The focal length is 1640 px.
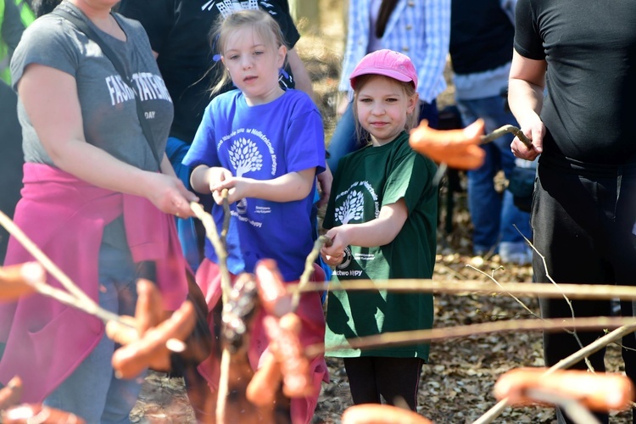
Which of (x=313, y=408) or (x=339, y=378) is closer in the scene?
(x=313, y=408)

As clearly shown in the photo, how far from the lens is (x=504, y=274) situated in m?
10.7

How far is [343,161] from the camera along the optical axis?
5.76 metres

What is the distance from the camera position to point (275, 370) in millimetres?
2542

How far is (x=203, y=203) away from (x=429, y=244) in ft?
3.73

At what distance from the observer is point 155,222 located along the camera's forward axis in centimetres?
508

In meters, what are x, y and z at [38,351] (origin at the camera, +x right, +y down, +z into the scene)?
(-0.81, 0.40, 4.75)

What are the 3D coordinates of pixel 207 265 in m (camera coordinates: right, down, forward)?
(-0.39, 0.19, 5.82)

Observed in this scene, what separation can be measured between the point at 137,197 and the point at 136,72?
1.35ft

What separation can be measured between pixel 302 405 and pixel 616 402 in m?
3.41

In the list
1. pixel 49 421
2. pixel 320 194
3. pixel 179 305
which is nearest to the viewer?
pixel 49 421

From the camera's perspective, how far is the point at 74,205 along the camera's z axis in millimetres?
4860

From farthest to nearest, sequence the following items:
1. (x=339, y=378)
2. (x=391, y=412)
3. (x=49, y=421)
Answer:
1. (x=339, y=378)
2. (x=49, y=421)
3. (x=391, y=412)

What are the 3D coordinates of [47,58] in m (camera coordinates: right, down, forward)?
(-0.75, -0.43, 4.57)

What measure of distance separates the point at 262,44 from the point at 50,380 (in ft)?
4.94

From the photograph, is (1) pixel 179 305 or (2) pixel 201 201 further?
(2) pixel 201 201

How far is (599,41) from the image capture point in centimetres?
493

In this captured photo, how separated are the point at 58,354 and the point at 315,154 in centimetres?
116

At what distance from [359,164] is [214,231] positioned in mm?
2634

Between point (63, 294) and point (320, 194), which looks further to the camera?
point (320, 194)

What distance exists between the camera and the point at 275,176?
18.1 ft

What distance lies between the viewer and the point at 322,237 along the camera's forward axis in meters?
4.33

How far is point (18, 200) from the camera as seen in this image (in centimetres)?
596
